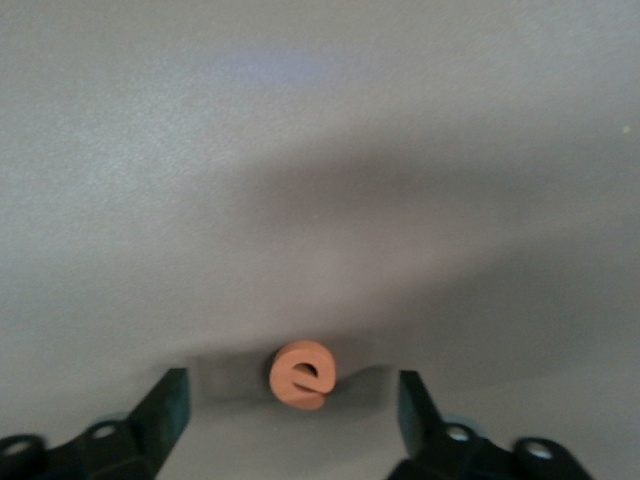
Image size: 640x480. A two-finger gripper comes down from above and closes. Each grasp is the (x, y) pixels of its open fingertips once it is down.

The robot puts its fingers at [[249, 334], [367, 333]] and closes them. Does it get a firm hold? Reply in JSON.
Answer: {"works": false, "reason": "slips"}

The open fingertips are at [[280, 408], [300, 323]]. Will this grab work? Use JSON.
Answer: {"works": true}

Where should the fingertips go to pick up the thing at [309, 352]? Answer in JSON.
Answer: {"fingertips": [[247, 365], [361, 375]]}

